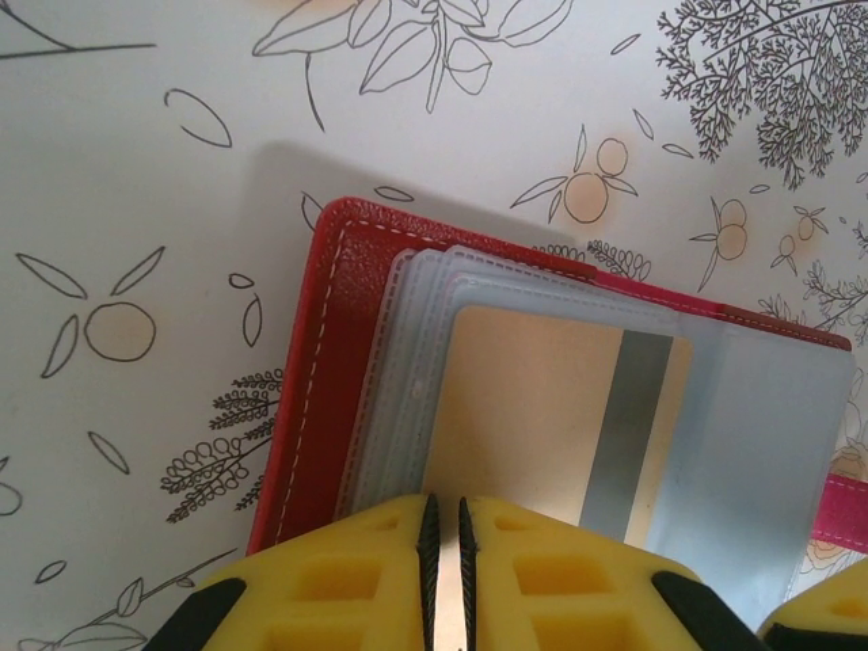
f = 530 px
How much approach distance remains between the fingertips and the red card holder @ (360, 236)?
Roughly 0.011 metres

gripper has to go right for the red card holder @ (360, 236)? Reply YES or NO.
NO

